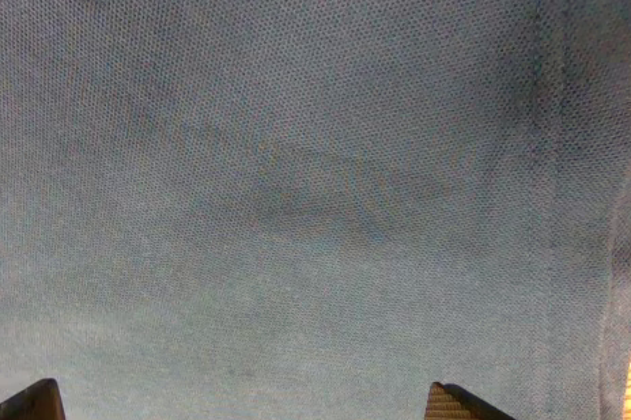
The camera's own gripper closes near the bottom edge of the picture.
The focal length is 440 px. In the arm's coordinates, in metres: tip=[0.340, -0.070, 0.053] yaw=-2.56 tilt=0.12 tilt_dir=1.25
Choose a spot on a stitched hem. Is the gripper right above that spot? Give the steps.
Stitched hem: at (626, 201)
Going straight down, the gripper lands at: (273, 252)
Offset right in the image ≈ 0.102 m
Offset up in the image ≈ 0.025 m
Image right, in the arm's axes = (cos(yaw), sin(yaw)) = (cos(-2.56), sin(-2.56)) = (-0.836, -0.549)
Image up, in the arm's axes = (-sin(yaw), cos(yaw)) = (0.549, -0.836)
Move = offset right × image right + offset up × image up = 0.102 × (-0.836, -0.549) + 0.025 × (0.549, -0.836) = (-0.072, -0.077) m
Target = tip + move = (0.340, -0.070) + (-0.072, -0.077) = (0.268, -0.147) m
Length of the move = √((-0.072)² + (-0.077)²) = 0.105 m
Lined up (within 0.02 m)? 0.105 ≥ 0.02, so no
